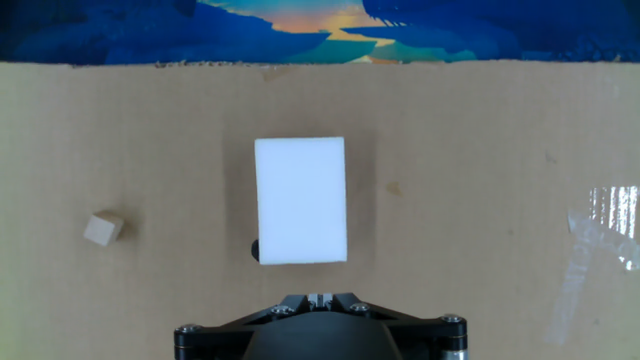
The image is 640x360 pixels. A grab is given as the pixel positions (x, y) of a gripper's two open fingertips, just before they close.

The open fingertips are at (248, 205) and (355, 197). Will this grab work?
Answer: Yes

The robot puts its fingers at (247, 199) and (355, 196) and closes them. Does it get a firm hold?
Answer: Yes

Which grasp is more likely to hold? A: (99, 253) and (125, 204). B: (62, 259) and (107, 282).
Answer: A

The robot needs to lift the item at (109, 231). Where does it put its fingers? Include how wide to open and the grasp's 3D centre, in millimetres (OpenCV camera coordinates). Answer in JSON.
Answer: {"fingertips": [[83, 217], [133, 236]], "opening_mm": 42, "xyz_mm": [-176, 33, 371]}

